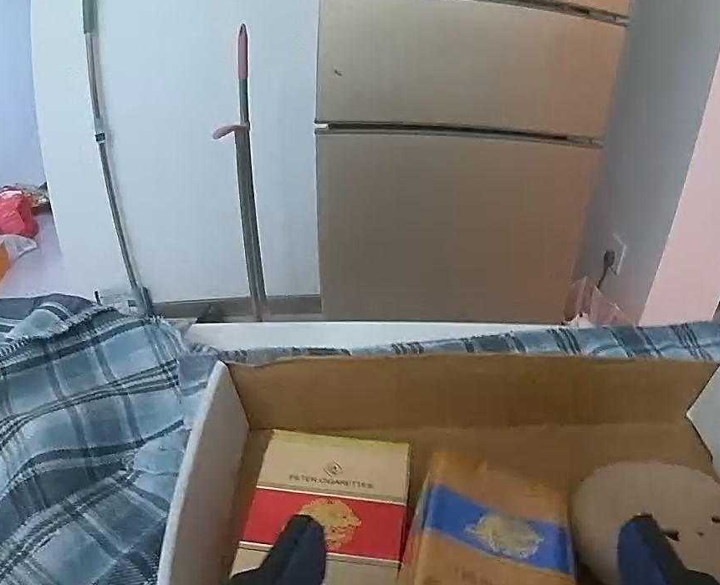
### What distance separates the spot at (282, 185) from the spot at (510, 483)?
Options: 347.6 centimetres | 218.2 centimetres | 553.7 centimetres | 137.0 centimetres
137.0 centimetres

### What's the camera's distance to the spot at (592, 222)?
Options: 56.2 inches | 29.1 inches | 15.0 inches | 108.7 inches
56.2 inches

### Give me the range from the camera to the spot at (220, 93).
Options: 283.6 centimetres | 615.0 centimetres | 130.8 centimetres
130.8 centimetres

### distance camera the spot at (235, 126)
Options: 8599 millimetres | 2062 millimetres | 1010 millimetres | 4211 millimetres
1010 millimetres

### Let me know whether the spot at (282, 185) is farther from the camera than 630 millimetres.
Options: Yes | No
Yes

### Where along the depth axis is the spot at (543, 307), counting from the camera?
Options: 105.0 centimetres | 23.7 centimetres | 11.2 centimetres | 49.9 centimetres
105.0 centimetres

